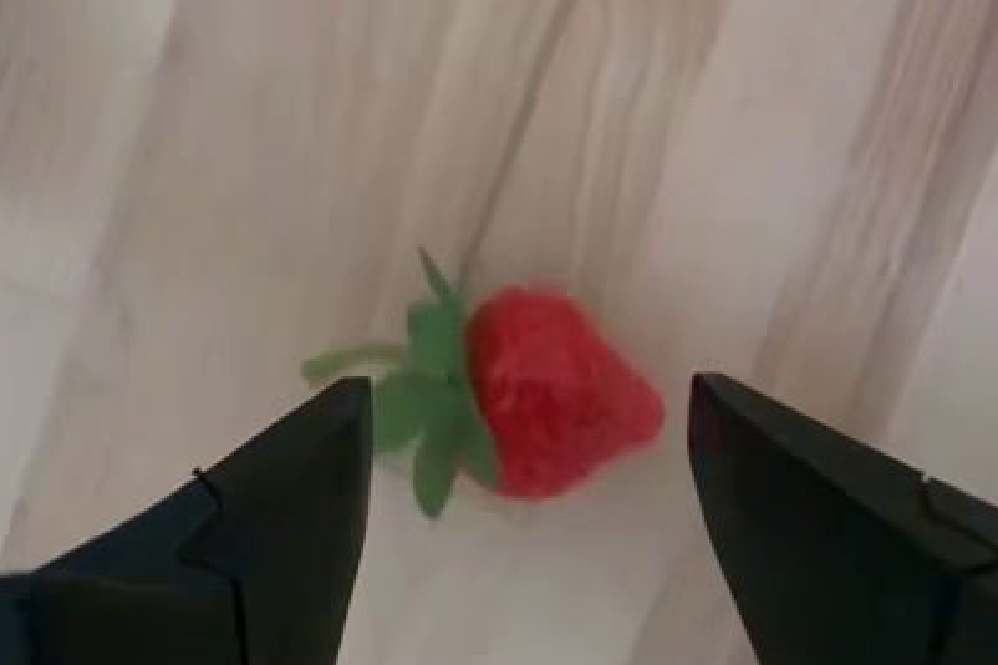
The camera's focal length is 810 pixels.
What's the approach distance from the fingertips to the green leafy cap located at 439,412?
2.3 cm
The green leafy cap located at 439,412: how far above or below the gripper axis, as the wrist camera sees it?
down: 1.4 cm
Which way should I jog the tool to line it up with the green leafy cap located at 439,412, left or right?
left
